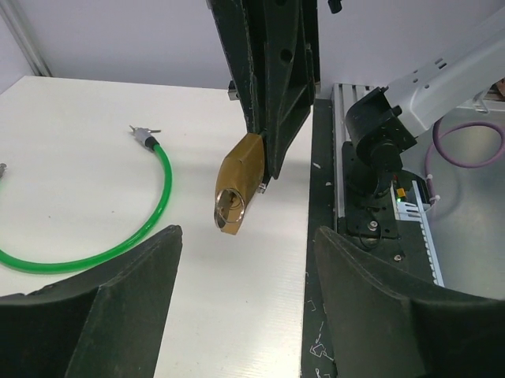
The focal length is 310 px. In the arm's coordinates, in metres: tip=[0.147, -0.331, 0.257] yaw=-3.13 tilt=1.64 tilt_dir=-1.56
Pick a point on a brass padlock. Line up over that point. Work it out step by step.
Brass padlock: at (242, 167)
Going straight down, the gripper lands at: (250, 367)
Offset right in the picture ≈ -0.002 m
Offset up in the picture ≈ 0.027 m
Picture right, in the arm's axes = (cos(yaw), sin(yaw)) = (cos(-3.13), sin(-3.13)) = (-1.000, -0.012)
Picture up, in the arm's axes = (-sin(yaw), cos(yaw)) = (0.012, -1.000)
Move = offset right × picture right + offset up × picture up = -0.002 × (-1.000, -0.012) + 0.027 × (0.012, -1.000) = (0.002, -0.027) m
New position = tip + move = (0.147, -0.331) + (0.002, -0.027) = (0.149, -0.358) m
Distance to move = √(0.002² + (-0.027)²) = 0.027 m
Lined up to begin with (within 0.02 m)? 0.027 ≥ 0.02, so no
